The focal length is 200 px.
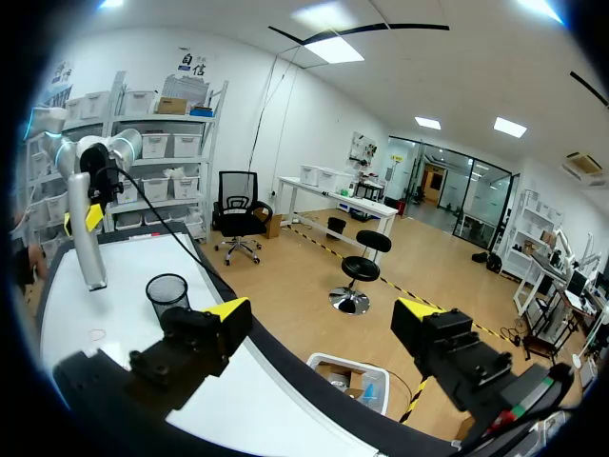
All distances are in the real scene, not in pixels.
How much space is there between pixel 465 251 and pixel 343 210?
299.8 centimetres

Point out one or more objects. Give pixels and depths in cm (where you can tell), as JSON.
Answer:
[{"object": "cup", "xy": [167, 291], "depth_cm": 30.0}, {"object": "probe", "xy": [87, 242]}]

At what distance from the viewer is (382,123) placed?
15.967 ft

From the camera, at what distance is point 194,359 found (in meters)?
0.045

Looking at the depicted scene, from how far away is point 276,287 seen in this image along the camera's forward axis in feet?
5.531

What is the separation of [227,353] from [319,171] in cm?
232.4

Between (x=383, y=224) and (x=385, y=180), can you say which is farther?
(x=385, y=180)

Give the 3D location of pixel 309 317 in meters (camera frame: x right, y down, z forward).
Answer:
(-0.063, 0.675, 1.420)

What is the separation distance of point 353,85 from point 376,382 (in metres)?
4.141

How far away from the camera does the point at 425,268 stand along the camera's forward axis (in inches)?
99.34

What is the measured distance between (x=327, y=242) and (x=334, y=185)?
0.928 metres

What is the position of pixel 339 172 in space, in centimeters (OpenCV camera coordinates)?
(24.2, -63.8, 222.4)

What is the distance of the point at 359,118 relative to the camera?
13.264ft

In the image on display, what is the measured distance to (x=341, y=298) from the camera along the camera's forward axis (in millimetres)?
1678

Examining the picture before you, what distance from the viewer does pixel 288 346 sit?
1126 mm

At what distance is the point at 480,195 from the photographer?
165.25 inches

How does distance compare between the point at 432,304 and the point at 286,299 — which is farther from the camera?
the point at 432,304

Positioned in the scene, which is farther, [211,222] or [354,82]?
[354,82]
